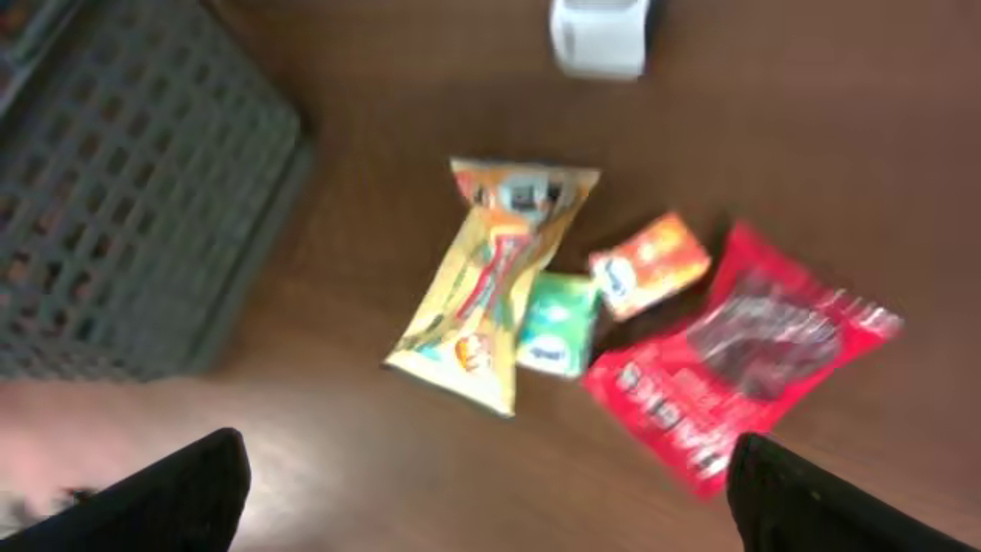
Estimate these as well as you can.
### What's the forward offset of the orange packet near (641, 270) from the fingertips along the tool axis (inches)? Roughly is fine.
approximately 10in

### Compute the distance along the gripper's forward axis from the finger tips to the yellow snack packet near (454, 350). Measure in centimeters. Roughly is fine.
approximately 25cm

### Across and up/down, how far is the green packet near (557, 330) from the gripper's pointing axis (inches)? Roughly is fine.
2in right and 5in down

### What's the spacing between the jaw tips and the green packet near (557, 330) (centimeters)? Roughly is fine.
approximately 29cm

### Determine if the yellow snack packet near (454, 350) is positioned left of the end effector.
yes

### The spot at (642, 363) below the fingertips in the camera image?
no

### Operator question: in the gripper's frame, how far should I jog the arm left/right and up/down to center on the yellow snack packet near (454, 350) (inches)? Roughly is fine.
1in left and 6in down

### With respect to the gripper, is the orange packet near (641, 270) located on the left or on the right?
right

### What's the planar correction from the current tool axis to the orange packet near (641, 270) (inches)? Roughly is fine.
4in right and 3in down

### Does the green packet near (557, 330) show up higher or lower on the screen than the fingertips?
higher

